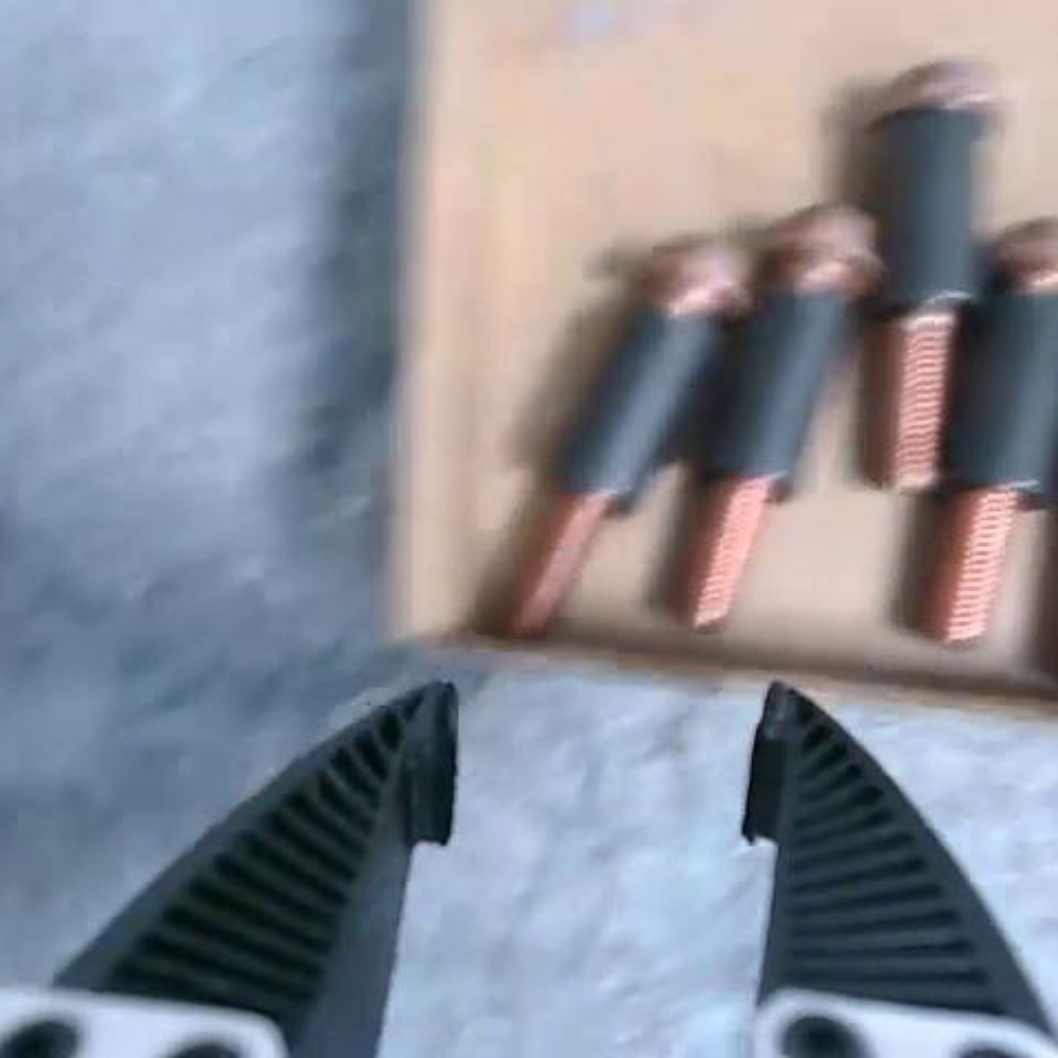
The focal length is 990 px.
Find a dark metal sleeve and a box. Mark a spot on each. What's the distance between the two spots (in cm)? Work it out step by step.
Dark metal sleeve: at (1019, 375), depth ≈ 17.2 cm
Box: at (591, 131), depth ≈ 19.0 cm
Difference in the image plane ≈ 8.8 cm
Depth difference = 19.0 − 17.2 = 1.8 cm
Total distance = √(difference in the image plane² + depth difference²) = √(8.8² + 1.8²) = 9.0 cm
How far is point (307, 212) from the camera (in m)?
0.188
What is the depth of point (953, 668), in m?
0.175
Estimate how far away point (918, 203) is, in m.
0.176
